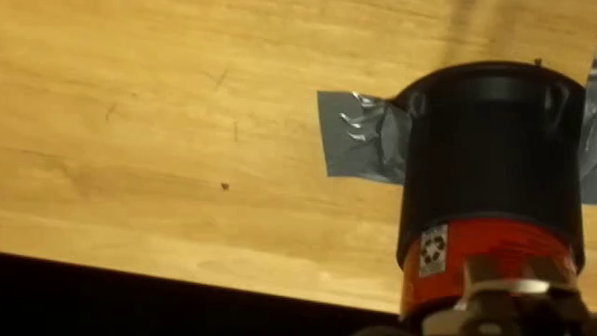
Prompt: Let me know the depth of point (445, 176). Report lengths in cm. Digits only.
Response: 26.7

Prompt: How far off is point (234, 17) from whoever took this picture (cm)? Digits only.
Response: 28.1

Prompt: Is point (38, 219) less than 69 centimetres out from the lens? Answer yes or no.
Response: Yes

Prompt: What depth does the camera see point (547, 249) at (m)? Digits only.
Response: 0.247

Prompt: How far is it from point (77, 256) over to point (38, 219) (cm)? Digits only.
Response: 5.7

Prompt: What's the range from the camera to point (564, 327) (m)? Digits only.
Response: 0.129

